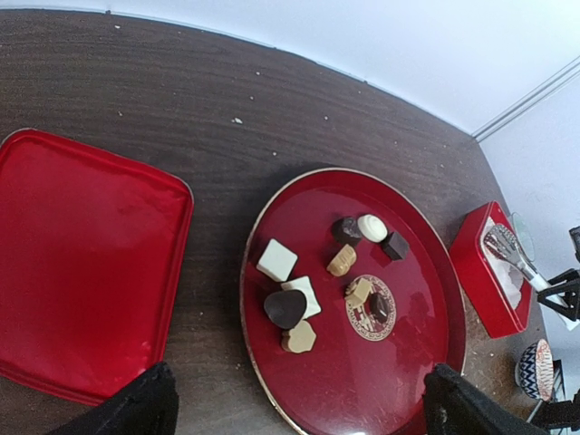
- Which would be the incorrect pick if the instruction was 'take the one on the left in this view', the white cube at pixel (276, 262) or the red lid at pixel (95, 221)?
= the white cube
- In top-left-origin pixel coordinates, would checking whether the y of the red lid at pixel (95, 221) exceeds the y of the chocolate at pixel (285, 307) return true?
= no
- Rotating the image by a half turn, which half holds the red box at pixel (502, 321), right or left?
= left
- If a cursor that belongs on the red lid at pixel (95, 221) sat on the chocolate at pixel (285, 307) instead, which way would it be off, right or left?
= right
